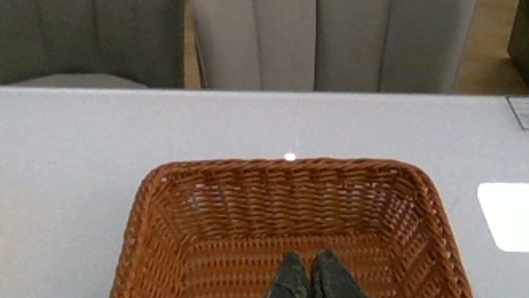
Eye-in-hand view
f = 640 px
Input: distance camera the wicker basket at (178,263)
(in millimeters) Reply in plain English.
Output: The wicker basket at (178,263) has a depth from the camera of 531 millimeters.
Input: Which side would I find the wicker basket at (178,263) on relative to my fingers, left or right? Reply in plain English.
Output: The side of the gripper that the wicker basket at (178,263) is on is the left.
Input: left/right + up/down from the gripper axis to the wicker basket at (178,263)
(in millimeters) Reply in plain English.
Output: The sideways and vertical offset from the gripper's axis to the wicker basket at (178,263) is 75 millimeters left and 296 millimeters down.
